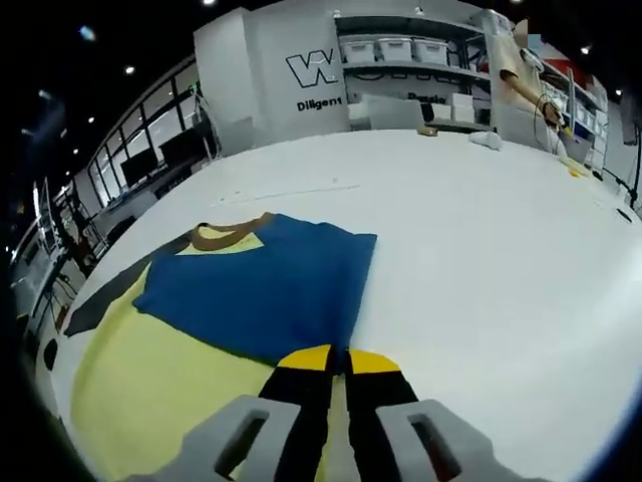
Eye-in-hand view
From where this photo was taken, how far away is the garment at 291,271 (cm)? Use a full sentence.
From the viewpoint of this photo, the garment at 291,271 is 18.3 centimeters away.

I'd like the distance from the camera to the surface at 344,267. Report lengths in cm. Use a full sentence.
The distance between the lens and the surface at 344,267 is 17.5 centimeters.

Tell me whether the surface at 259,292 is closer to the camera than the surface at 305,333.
No.

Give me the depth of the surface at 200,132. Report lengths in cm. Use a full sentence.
In this image, the depth of the surface at 200,132 is roughly 179.7 centimeters.

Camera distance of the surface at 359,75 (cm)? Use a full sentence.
The surface at 359,75 appears at a camera distance of 172.4 centimeters.

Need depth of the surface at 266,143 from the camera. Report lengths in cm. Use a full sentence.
The estimated depth of the surface at 266,143 from the camera is 212.8 centimeters.

